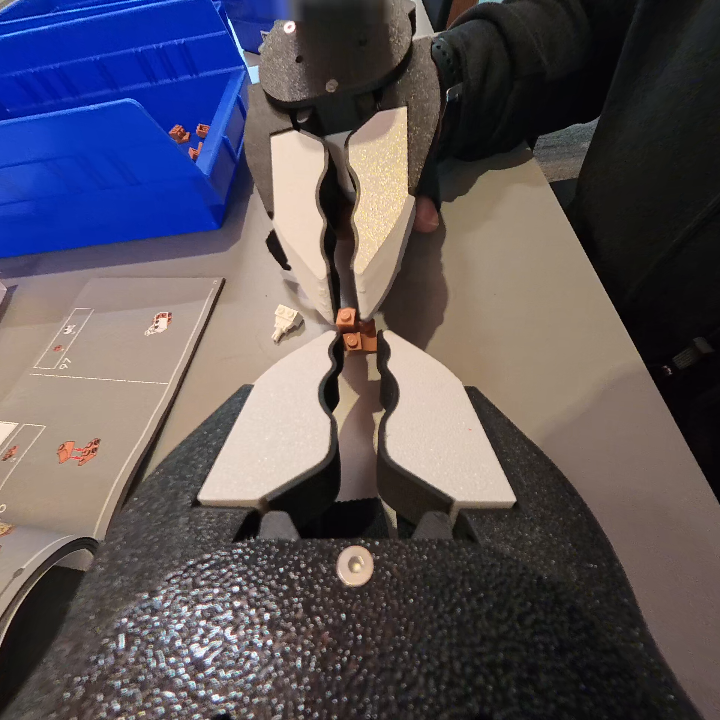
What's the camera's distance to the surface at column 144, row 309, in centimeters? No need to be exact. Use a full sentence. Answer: From where the picture was taken, the surface at column 144, row 309 is about 24 cm away.
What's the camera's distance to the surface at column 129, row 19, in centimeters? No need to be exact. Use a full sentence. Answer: From where the picture was taken, the surface at column 129, row 19 is about 29 cm away.
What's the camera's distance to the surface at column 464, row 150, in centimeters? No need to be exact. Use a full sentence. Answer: From where the picture was taken, the surface at column 464, row 150 is about 27 cm away.
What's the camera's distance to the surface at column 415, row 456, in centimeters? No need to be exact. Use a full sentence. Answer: From where the picture was taken, the surface at column 415, row 456 is about 7 cm away.
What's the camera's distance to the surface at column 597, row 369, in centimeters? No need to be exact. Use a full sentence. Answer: From where the picture was taken, the surface at column 597, row 369 is about 17 cm away.
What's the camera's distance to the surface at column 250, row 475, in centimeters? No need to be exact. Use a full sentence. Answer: From where the picture was taken, the surface at column 250, row 475 is about 7 cm away.
